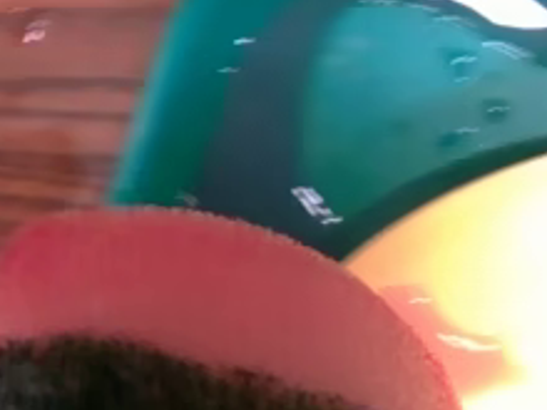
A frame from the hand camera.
<question>Estimate how far from the lens the surface at (1, 78) is. No need to be exact.</question>
<answer>18 cm</answer>
<question>Need depth of the surface at (172, 200) from the camera. No need to be exact.</question>
<answer>17 cm</answer>
<question>Is the camera more than 35 cm away from the surface at (413, 108)?</question>
<answer>no</answer>
<question>Find the depth of the surface at (520, 11). No need to be exact.</question>
<answer>17 cm</answer>
<question>So how far is the surface at (413, 108) from the surface at (68, 160)? No need to be exact.</question>
<answer>7 cm</answer>
<question>Is the surface at (68, 160) at less than 10 cm from the camera?</question>
<answer>no</answer>
<question>How far away from the viewer does the surface at (16, 70) sit? No need to be exact.</question>
<answer>18 cm</answer>
<question>please estimate depth for the surface at (284, 65)
No need to be exact.</question>
<answer>17 cm</answer>
